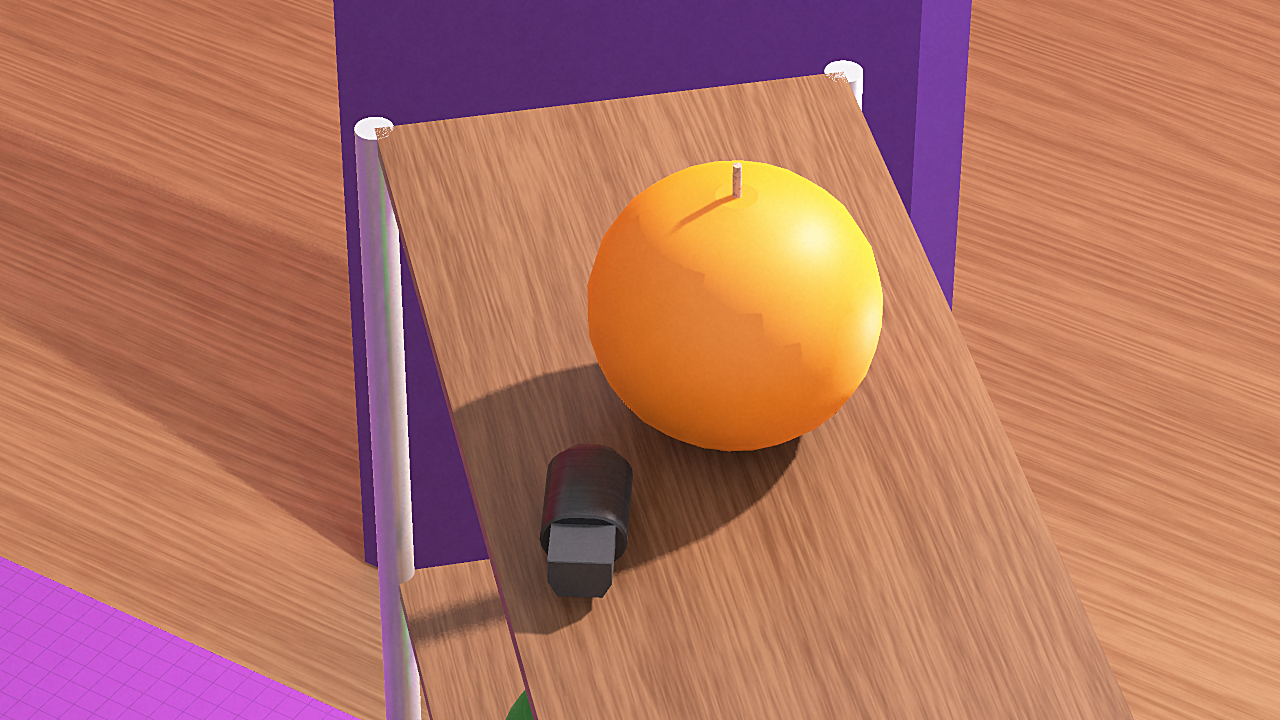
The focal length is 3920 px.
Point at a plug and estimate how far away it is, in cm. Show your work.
Location: (585, 518)
Edges: (542, 517), (628, 524)
Size in pixels = sqrt((628 - 542)^2 + (524 - 517)^2) = 86 px
Physical size: about 2.3 cm
Distance from the camera = focal length * physical size / size in pixels = 3920 * 2.3 / 86 = 104.8 cm
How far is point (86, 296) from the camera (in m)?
3.597
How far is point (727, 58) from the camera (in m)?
2.764
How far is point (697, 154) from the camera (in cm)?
120.5
